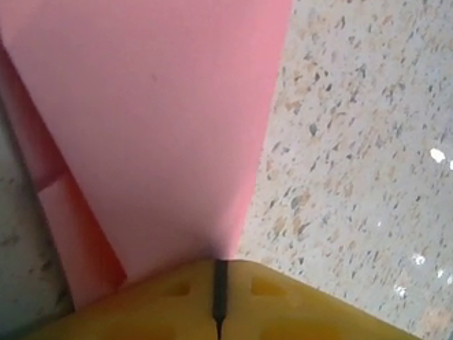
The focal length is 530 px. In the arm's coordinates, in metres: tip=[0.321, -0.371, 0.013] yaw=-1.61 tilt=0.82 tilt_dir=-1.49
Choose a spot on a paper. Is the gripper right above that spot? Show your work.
Paper: at (145, 14)
Where the gripper would land: (206, 281)
Gap right in the picture ≈ -0.011 m
Gap up in the picture ≈ 0.051 m
Picture right, in the arm's axes = (cos(yaw), sin(yaw)) = (cos(-1.61), sin(-1.61)) = (-0.039, -0.999)
Picture up, in the arm's axes = (-sin(yaw), cos(yaw)) = (0.999, -0.039)
Move = gap right × picture right + gap up × picture up = -0.011 × (-0.039, -0.999) + 0.051 × (0.999, -0.039) = (0.051, 0.009) m
Goal = tip + move = (0.321, -0.371) + (0.051, 0.009) = (0.372, -0.362) m
Distance to move = √(0.051² + 0.009²) = 0.052 m
Lined up (within 0.02 m)? 0.052 ≥ 0.02, so no
